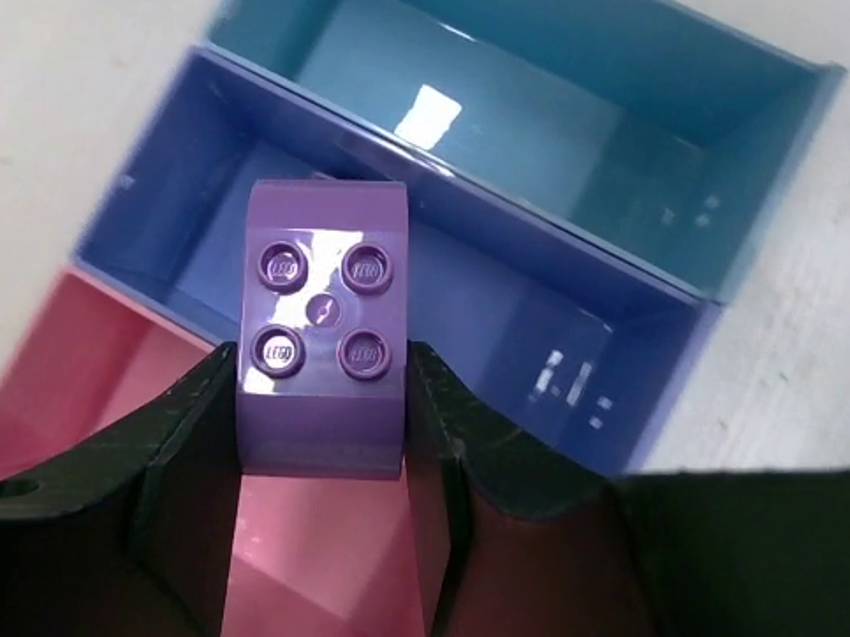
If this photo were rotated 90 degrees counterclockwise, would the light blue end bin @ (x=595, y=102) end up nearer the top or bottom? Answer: top
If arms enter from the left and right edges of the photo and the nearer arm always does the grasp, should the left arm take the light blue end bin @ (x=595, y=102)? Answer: no
